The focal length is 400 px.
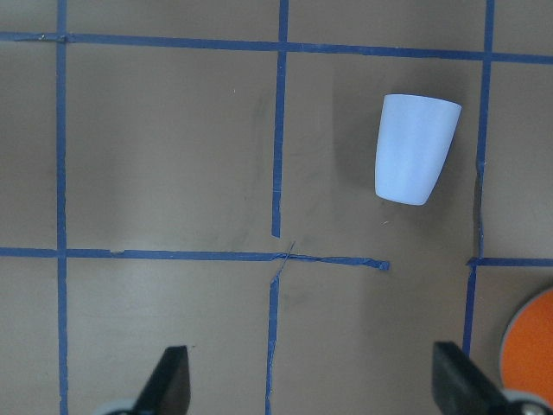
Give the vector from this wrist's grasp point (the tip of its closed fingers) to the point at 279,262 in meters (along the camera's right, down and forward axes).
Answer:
(-0.010, 0.005, 0.310)

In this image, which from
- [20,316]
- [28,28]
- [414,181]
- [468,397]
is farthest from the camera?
[20,316]

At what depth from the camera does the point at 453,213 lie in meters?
0.474

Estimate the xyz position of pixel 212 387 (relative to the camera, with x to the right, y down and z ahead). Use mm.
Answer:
(-78, 215, 482)

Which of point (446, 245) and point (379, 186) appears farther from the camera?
point (446, 245)

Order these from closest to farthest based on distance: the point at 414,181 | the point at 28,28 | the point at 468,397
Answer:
the point at 468,397 → the point at 414,181 → the point at 28,28

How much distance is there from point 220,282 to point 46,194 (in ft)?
0.722

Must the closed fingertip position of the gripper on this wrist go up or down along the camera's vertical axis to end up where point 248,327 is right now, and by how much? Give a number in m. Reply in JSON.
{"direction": "down", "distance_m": 0.083}

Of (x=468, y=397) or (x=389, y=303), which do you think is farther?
(x=389, y=303)

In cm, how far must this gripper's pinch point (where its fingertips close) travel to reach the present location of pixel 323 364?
35.2

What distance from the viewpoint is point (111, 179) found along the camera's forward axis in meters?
0.453

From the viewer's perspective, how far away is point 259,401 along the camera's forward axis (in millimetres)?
486

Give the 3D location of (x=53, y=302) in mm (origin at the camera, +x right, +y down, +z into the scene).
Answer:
(-260, 108, 463)

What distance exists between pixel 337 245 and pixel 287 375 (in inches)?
6.64

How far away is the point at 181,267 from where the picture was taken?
0.466m

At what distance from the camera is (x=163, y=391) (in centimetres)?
11.6

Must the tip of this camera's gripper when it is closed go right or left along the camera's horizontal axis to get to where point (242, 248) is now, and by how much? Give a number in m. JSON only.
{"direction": "left", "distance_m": 0.053}

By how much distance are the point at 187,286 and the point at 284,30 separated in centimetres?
31.1

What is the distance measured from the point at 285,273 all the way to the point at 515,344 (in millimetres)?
280

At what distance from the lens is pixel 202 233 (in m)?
0.463

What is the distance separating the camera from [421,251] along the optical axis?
0.476m

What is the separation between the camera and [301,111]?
1.491 feet

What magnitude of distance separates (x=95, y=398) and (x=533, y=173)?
58.4 cm

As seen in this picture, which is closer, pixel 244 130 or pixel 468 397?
pixel 468 397

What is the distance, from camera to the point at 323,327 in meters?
0.480

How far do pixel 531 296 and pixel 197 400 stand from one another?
424 mm

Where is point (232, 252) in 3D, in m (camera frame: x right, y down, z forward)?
(-0.053, 0.050, 0.467)
